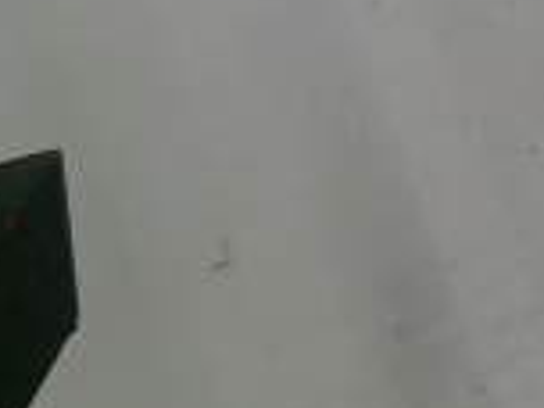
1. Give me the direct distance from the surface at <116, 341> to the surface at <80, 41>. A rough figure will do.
9 cm
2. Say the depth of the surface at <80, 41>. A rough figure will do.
22 cm
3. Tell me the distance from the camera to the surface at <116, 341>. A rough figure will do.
23 cm
